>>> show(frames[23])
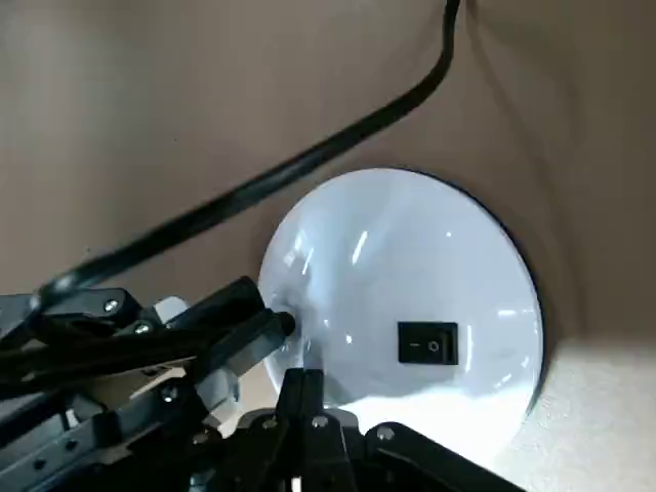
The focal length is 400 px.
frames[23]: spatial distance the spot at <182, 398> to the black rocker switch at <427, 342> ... 9.6 cm.
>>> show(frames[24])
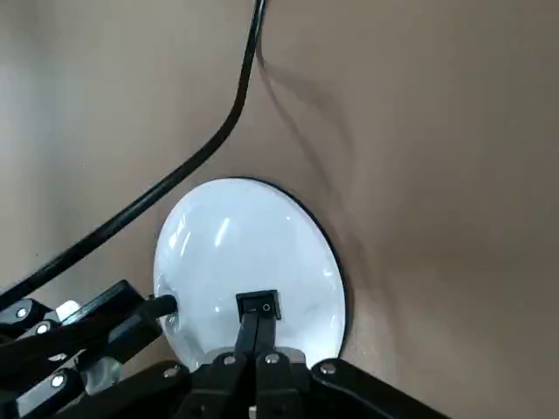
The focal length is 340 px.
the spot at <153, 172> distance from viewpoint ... 24.9 cm.
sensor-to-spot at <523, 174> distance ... 13.2 cm.
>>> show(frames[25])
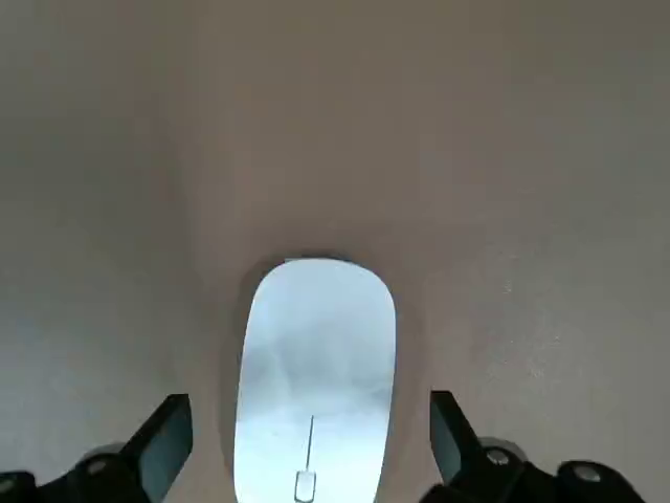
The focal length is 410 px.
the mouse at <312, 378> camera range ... 15.4 cm.
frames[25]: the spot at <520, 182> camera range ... 17.1 cm.
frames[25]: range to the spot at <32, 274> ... 17.0 cm.
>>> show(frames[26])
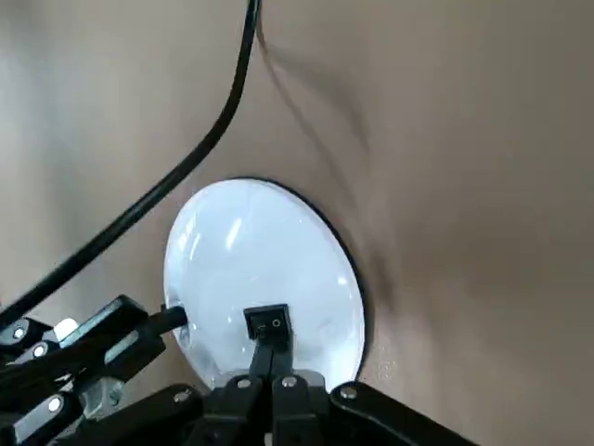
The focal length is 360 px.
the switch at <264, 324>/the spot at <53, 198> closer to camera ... The switch at <264, 324>.
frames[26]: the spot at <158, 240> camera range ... 25.1 cm.
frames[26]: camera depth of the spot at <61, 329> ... 17.7 cm.
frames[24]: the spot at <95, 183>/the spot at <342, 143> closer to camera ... The spot at <342, 143>.
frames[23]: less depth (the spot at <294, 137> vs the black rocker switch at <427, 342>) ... The black rocker switch at <427, 342>.
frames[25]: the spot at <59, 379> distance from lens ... 17.2 cm.
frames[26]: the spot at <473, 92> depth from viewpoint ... 12.8 cm.
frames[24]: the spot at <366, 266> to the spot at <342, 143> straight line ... 6.3 cm.
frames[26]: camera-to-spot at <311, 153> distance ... 17.0 cm.
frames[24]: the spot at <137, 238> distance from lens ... 26.5 cm.
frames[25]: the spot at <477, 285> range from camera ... 17.3 cm.
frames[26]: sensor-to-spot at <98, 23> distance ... 25.2 cm.
